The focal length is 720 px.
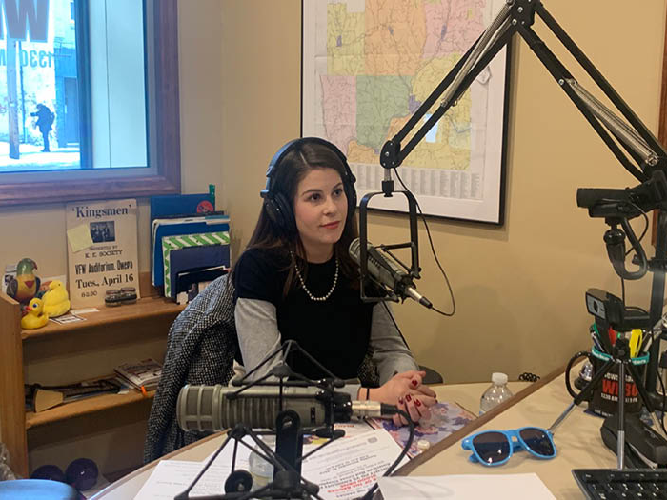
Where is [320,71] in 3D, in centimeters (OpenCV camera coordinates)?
(-5, -64, 258)

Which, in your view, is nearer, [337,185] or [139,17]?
[337,185]

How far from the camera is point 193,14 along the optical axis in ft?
9.52

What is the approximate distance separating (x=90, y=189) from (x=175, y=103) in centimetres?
50

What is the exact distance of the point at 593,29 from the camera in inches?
75.4

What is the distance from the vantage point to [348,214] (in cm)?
180

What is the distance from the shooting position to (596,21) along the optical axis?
75.0 inches

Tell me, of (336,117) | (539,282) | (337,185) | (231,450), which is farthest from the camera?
(336,117)

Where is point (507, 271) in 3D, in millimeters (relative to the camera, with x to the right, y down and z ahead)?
(525, 66, 2167)

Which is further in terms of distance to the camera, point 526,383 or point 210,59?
point 210,59

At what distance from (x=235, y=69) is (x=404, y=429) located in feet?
6.57

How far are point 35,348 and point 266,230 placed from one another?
1264mm

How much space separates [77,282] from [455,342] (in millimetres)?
1387

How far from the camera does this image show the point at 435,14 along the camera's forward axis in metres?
2.21

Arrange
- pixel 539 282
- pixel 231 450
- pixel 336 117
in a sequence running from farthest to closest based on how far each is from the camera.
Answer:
pixel 336 117, pixel 539 282, pixel 231 450

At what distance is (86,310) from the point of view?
260cm

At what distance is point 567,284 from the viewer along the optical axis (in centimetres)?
203

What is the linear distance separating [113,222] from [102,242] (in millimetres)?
88

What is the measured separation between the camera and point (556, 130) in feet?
6.61

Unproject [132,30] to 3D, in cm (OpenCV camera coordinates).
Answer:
(-79, -87, 282)

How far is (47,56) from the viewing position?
2.65 metres

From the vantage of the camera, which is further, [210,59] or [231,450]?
[210,59]

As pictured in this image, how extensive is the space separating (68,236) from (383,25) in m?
1.36
